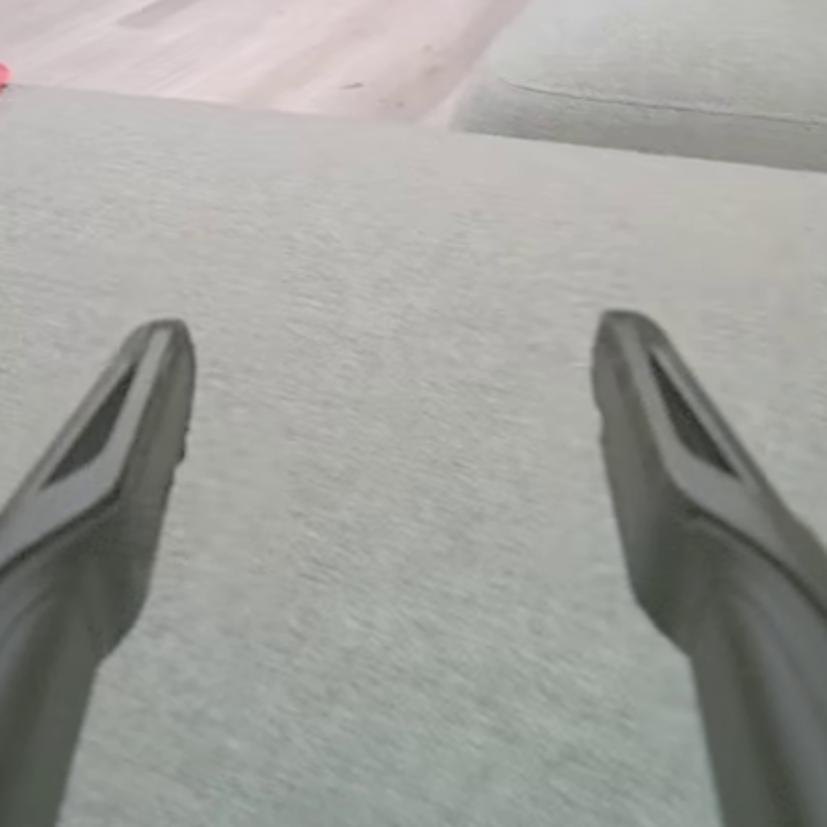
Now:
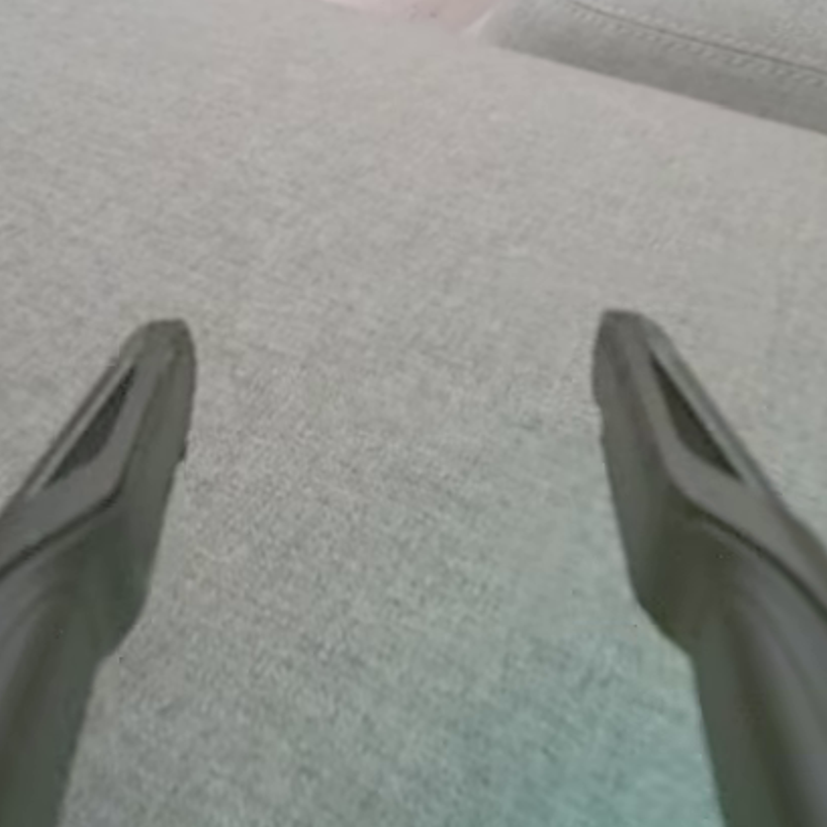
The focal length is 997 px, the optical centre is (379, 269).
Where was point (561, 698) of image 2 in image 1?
[566, 465]
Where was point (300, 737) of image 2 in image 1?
[438, 498]
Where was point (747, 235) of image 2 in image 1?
[651, 231]
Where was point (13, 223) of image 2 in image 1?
[193, 289]
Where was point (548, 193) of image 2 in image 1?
[521, 224]
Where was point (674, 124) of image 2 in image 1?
[601, 168]
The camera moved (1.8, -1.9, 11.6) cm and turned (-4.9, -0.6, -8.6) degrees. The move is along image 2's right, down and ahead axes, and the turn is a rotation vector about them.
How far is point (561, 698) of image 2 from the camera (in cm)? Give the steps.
Same point in image 1: (566, 465)
Lens distortion: small
With the camera's turn undone = (566, 465) rotated by (4.9, 0.6, 8.6) degrees = (549, 404)
Parallax in y = 404 - 698 = -294 px
Pixels from centre = 404 - 269 = 135 px
Depth = (focal length * move down - pixels from centre * move ahead) / parallax = (997 * (-1.9) - 135 * 11.6) / (-294) = (-1894.3 - 1566) / (-294) = -3460.3 / (-294) = 11.8 cm
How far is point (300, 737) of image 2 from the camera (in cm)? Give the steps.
Same point in image 1: (438, 498)
Lens distortion: small
With the camera's turn undone = (438, 498) rotated by (4.9, 0.6, 8.6) degrees = (419, 417)
Parallax in y = 417 - 737 = -320 px
Pixels from centre = 417 - 269 = 148 px
Depth = (focal length * move down - pixels from centre * move ahead) / parallax = (997 * (-1.9) - 148 * 11.6) / (-320) = (-1894.3 - 1716.8) / (-320) = -3611.1 / (-320) = 11.3 cm
